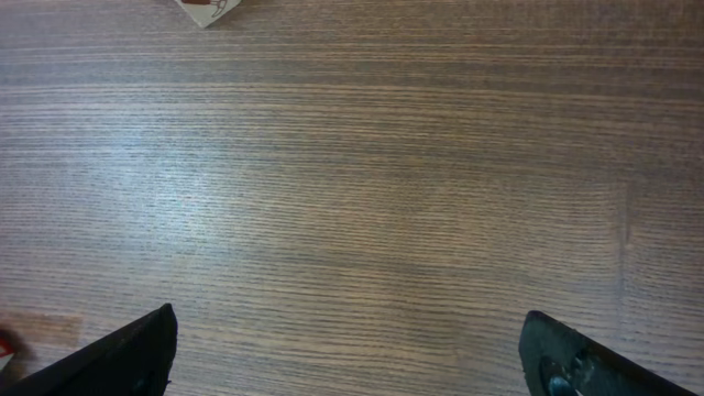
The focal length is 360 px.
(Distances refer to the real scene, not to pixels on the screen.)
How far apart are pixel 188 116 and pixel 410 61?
0.431 ft

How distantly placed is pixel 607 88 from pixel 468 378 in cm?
16.4

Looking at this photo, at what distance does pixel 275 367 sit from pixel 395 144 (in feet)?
0.442

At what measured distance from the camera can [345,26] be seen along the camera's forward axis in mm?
202

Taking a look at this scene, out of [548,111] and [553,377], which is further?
[548,111]

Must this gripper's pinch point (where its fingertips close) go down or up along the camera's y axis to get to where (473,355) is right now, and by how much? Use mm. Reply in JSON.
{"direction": "down", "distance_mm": 44}

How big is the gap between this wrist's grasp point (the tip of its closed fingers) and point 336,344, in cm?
10.0

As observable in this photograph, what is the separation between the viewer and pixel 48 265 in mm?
209

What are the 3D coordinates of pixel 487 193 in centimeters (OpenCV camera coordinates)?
(7.2, -0.2, 18.4)

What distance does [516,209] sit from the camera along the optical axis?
0.594 ft

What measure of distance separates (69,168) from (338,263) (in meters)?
0.173

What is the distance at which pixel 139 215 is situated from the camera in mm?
206

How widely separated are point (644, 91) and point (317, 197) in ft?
0.578

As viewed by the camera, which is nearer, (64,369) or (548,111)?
(64,369)

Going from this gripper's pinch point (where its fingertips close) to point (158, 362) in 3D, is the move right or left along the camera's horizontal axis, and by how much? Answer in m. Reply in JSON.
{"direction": "left", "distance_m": 0.046}

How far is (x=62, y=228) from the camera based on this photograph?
0.211 metres

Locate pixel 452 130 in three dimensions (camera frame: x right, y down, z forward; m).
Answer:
(0.055, -0.035, 0.189)

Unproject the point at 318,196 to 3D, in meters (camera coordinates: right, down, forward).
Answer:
(-0.016, 0.000, 0.194)

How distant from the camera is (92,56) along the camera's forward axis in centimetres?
22.0

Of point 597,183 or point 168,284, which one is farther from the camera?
point 168,284

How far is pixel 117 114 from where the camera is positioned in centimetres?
21.4

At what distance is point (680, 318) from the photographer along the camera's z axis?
168 millimetres

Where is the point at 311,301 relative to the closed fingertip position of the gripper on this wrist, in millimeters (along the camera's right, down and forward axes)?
(-19, 21, 94)

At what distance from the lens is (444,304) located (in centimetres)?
18.1

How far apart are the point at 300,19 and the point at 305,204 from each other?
107mm
